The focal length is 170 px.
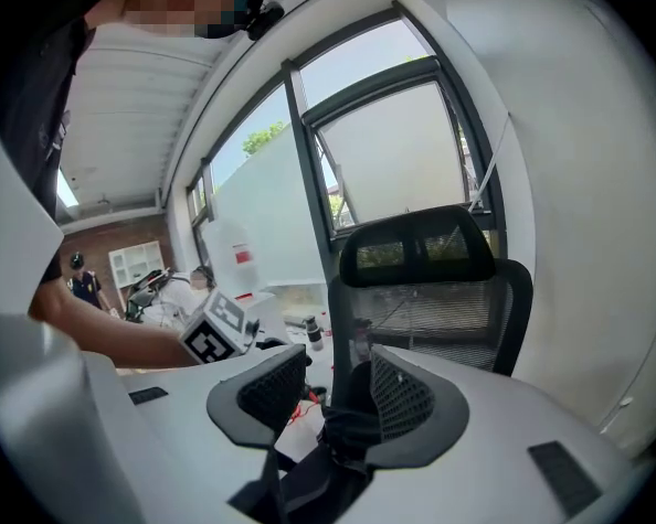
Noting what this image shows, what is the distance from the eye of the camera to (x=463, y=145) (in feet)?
2.005

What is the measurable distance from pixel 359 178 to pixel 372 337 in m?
0.926

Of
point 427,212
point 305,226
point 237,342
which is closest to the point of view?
point 237,342

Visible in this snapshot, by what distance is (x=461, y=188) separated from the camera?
696 mm

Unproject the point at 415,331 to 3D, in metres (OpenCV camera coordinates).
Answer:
(0.205, 0.162, 0.342)

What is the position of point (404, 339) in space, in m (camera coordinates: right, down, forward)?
(0.183, 0.185, 0.352)

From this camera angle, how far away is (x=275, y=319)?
3.070 feet

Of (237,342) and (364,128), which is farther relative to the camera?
(364,128)

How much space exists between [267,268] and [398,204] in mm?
1230

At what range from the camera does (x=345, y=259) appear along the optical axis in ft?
1.386

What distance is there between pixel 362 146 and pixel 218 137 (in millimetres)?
1828

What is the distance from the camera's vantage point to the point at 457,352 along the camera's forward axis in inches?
10.71

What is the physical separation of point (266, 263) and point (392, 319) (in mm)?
1359

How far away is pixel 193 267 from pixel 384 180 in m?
3.067

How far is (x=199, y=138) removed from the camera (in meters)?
1.386

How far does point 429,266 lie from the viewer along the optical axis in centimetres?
33.4

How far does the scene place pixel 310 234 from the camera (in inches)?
44.84

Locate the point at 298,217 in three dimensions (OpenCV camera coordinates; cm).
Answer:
(-21.0, -31.7, 116.5)

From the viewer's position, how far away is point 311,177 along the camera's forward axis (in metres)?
0.933

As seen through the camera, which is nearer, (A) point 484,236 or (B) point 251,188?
(A) point 484,236

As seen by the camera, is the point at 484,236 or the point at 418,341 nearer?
the point at 484,236

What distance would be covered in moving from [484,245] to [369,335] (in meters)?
0.339

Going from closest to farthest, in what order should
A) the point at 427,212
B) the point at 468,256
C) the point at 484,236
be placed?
1. the point at 484,236
2. the point at 468,256
3. the point at 427,212
